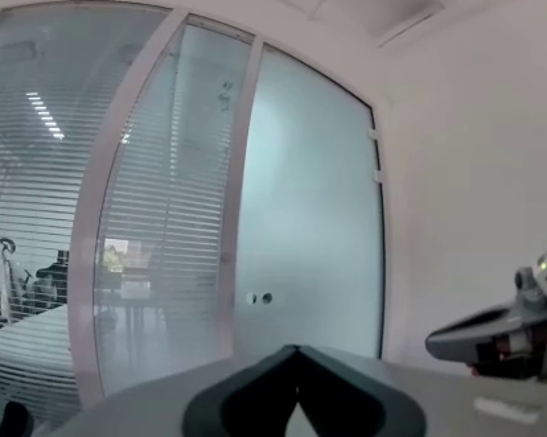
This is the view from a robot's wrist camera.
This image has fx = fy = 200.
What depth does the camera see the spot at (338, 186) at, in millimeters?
~955mm
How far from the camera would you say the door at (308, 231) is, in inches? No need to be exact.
~32in
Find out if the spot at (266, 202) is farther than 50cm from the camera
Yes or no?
yes
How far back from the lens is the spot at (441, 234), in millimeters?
~949mm
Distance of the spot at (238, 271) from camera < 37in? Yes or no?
yes
